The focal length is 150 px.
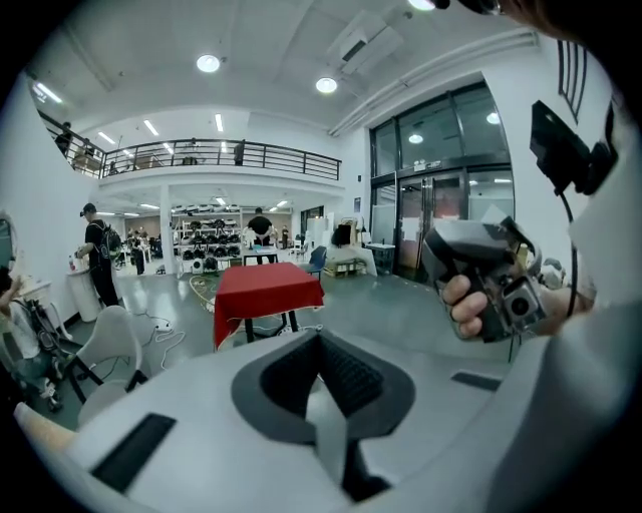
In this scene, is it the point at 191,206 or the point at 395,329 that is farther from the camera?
the point at 191,206

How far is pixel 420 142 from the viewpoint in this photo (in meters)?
2.750

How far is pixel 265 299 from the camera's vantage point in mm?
912

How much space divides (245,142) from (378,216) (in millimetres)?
4449

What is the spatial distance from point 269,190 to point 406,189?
3873 millimetres

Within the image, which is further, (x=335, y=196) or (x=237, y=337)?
(x=335, y=196)

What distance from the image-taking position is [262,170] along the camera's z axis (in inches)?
144.56

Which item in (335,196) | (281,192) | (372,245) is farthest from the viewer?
(335,196)

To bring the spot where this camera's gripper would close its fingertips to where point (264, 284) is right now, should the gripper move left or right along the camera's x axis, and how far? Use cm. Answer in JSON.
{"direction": "left", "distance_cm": 36.9}

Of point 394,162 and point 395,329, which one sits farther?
point 394,162

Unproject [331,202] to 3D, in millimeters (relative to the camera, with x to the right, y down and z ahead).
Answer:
(532, -2085, 5608)

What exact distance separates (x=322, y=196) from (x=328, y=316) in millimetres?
4425

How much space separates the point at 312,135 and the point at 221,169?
3237 millimetres

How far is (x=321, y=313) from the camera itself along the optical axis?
2.004 m

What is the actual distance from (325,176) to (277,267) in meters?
4.524

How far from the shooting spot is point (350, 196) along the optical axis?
15.639 ft

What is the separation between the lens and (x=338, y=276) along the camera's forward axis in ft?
12.077

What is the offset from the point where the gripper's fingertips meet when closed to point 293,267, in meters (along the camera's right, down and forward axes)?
(-0.240, 0.042, 1.326)

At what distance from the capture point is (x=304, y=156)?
14.262ft

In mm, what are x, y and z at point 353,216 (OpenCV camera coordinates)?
(1150, -1289, 4689)

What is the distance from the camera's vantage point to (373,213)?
4.385m

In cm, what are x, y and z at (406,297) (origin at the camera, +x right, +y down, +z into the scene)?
(161.6, 72.9, 247.2)

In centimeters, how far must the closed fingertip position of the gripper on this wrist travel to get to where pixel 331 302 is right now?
234.1

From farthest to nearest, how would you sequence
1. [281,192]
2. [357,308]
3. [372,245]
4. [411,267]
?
[281,192] > [372,245] > [411,267] > [357,308]

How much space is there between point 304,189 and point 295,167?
0.768 meters

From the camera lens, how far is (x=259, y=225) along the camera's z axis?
301.6 centimetres

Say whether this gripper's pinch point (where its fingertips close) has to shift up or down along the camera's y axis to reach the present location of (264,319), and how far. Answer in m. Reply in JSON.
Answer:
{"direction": "down", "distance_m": 0.735}
